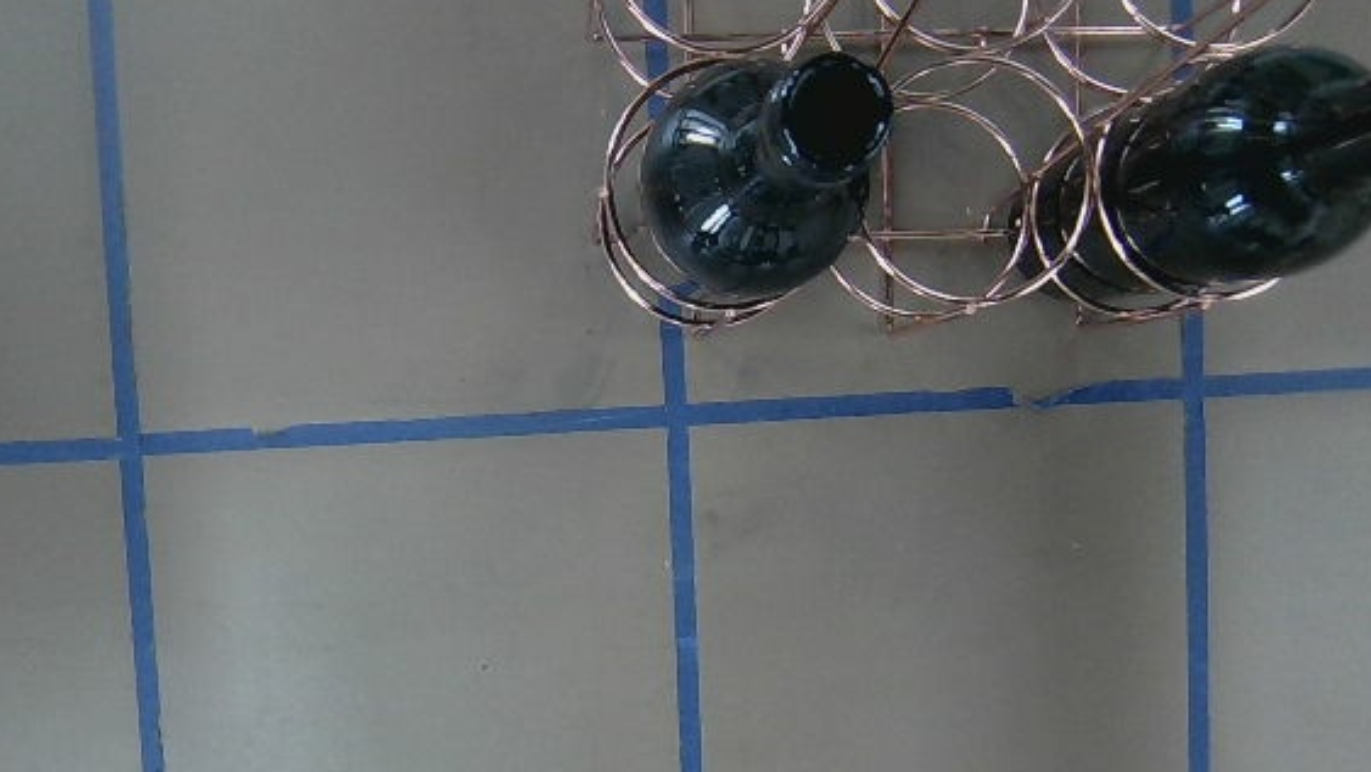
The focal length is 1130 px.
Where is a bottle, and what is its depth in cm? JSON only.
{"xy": [760, 152], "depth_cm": 28.0}
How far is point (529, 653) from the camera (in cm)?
51.8
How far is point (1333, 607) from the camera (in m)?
0.529
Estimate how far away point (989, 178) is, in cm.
50.9
